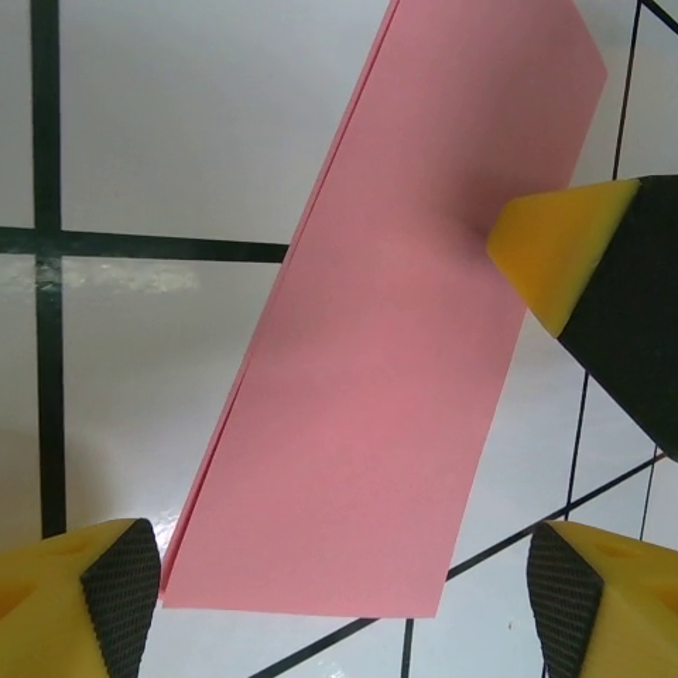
[request] Lateral offset, tool tip to the pink paper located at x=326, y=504? Tell me briefly.
[reply] Something like 0.004 meters left.
[request] Along the approach direction, how far must the gripper still advance to reach the pink paper? Tell me briefly.
[reply] It's 0.037 meters.
